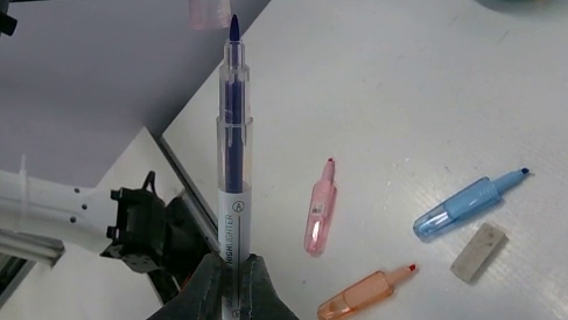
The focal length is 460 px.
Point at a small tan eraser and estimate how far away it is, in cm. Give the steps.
Pixel: (482, 248)
Opposite edges: (459, 278), (497, 228)
Size in pixels = √((497 − 459)² + (278 − 228)²) = 63 px
Actual size ≈ 5.6 cm
Depth = focal length × actual size ÷ size in pixels = 460 × 5.6 ÷ 63 = 40.9 cm
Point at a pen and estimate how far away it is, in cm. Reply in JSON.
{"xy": [233, 123], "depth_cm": 12.2}
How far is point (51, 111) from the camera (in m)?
0.728
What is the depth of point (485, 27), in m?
0.489
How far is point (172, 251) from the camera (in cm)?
58.3
